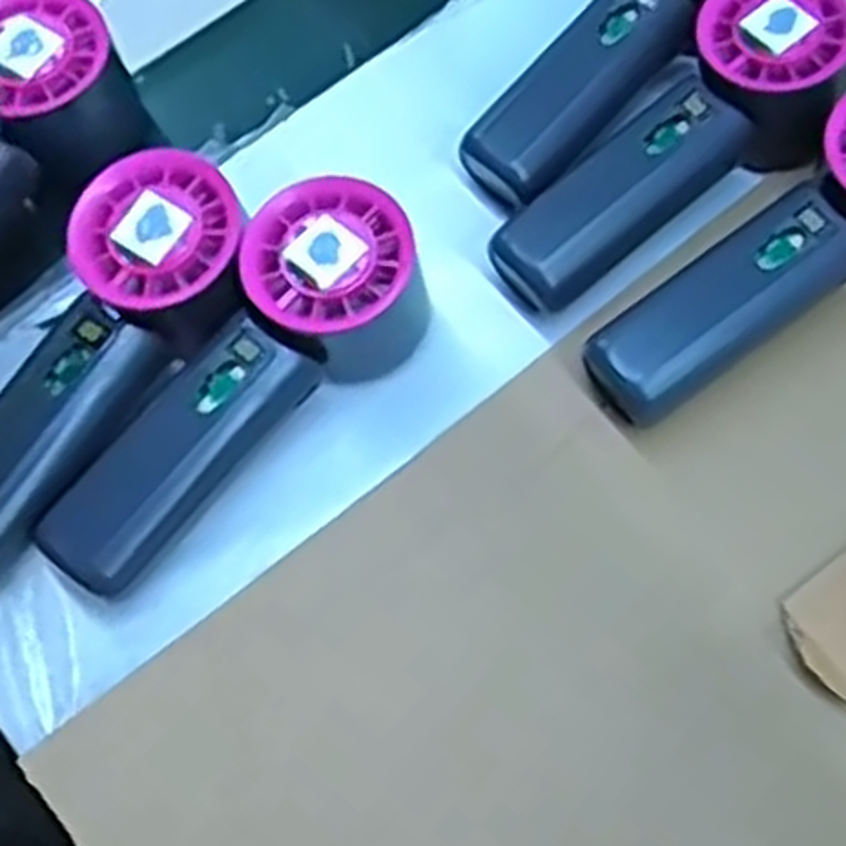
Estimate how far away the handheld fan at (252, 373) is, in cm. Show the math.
Edge pixels: (402, 210), (53, 561)
Physical size ≈ 16.4 cm
Apparent size = √((402 - 53)² + (561 - 210)²) = 495 px
Focal length ≈ 1200 px
Depth = focal length × physical size / apparent size = 1200 × 16.4 / 495 = 39.8 cm
